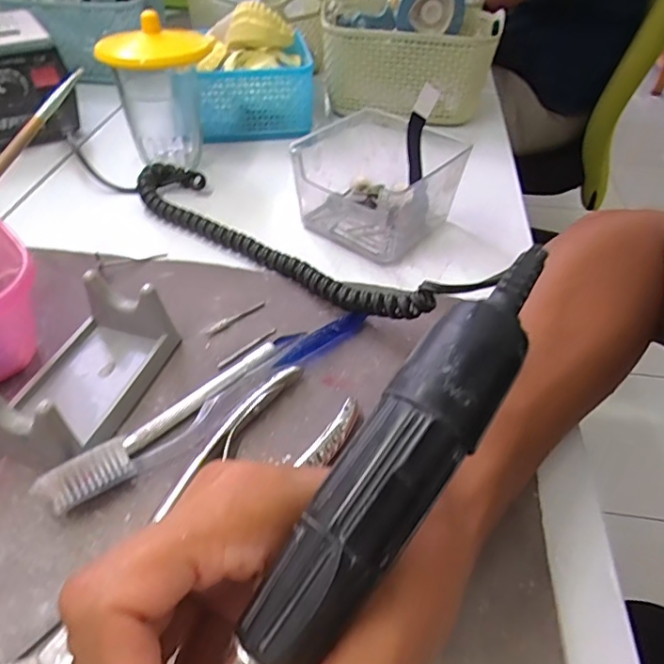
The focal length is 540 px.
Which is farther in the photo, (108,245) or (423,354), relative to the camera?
(108,245)

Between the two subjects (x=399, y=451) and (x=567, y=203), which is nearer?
(x=399, y=451)

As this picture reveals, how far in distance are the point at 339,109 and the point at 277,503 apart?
47.9 cm

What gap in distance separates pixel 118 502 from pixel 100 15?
532 mm

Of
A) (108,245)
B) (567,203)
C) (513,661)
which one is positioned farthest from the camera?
(567,203)

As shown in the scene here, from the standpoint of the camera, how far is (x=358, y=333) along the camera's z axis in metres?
0.32

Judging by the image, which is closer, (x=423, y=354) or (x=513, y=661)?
(x=423, y=354)

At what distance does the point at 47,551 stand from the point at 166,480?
0.176 ft

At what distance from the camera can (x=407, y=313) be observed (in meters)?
0.29

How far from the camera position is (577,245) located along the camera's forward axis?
0.929ft

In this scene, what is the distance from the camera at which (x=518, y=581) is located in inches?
8.58

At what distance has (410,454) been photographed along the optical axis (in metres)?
0.13

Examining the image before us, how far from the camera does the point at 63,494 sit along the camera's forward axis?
0.23m

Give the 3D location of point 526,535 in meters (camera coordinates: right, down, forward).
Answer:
(0.083, 0.087, 0.231)

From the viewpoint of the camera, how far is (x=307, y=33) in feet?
1.92

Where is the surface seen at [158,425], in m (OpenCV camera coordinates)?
(-0.084, 0.045, 0.259)

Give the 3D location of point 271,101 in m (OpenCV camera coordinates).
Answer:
(-0.055, -0.209, 0.481)

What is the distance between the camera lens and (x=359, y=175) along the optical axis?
428 mm

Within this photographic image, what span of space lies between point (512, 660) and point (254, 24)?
1.671ft

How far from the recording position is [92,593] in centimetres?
11.7

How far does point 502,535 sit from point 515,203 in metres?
0.29

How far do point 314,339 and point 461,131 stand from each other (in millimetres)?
342

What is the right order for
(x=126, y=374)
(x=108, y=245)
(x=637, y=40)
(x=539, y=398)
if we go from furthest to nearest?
(x=637, y=40)
(x=108, y=245)
(x=126, y=374)
(x=539, y=398)
